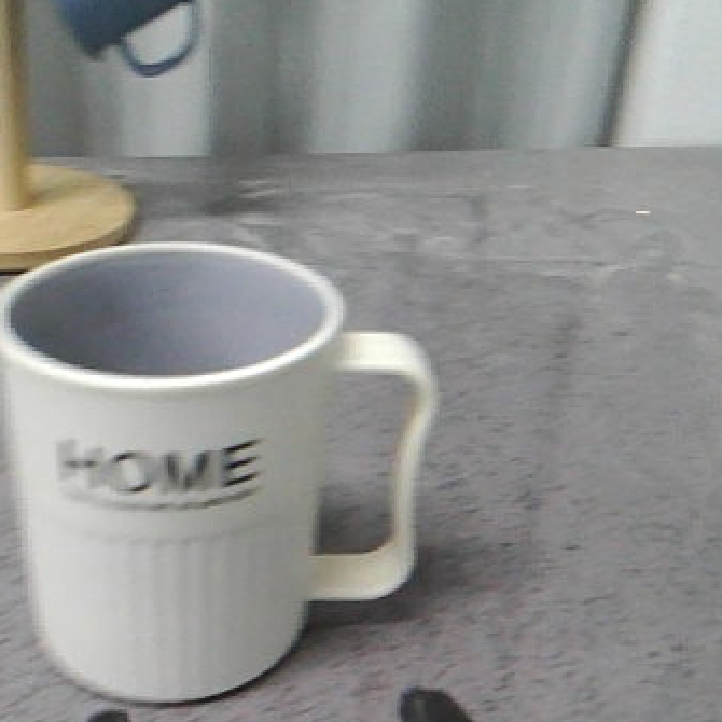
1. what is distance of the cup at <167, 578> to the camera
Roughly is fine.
Looks like 25 cm.
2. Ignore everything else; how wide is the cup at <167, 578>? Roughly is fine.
11 cm, roughly.
